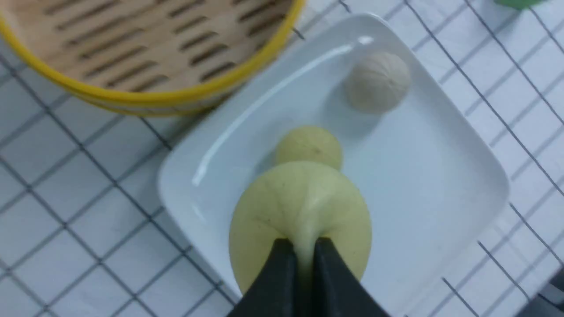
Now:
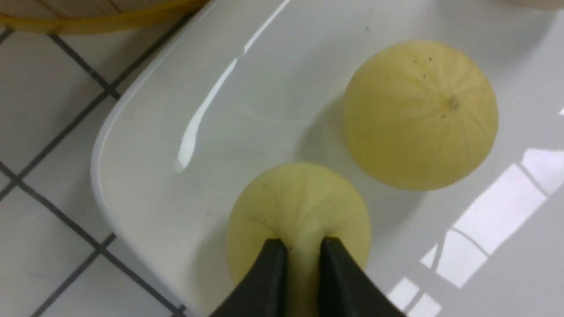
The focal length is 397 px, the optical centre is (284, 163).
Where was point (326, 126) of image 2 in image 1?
[266, 167]
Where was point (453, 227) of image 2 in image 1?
hidden
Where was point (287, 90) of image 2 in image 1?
[249, 149]
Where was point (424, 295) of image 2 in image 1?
hidden
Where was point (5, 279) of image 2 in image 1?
[103, 231]
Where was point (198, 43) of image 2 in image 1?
[209, 127]
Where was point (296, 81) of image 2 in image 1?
[253, 145]
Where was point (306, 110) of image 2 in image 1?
[257, 159]
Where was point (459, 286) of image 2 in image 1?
hidden
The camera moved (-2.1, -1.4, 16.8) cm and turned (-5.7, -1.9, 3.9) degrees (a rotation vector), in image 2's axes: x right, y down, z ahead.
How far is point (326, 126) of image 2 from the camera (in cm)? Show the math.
In image 1: (266, 167)
Lens distortion: small
Without the rotation = (266, 167) rotated by (5.7, 1.9, -3.9) degrees = (278, 128)
Parallax in x = 278 - 326 = -48 px
Pixels from centre = 278 - 284 = -6 px
Depth = (focal length · move right - pixels from centre · move ahead) / parallax = (397 · (-2.1) - (-6) · 16.8) / (-48) = (-833.7 - (-100.8)) / (-48) = -732.9 / (-48) = 15.3 cm
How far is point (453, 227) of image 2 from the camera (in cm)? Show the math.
In image 1: hidden, so can't triangulate
Estimated depth ≈ 16.7 cm
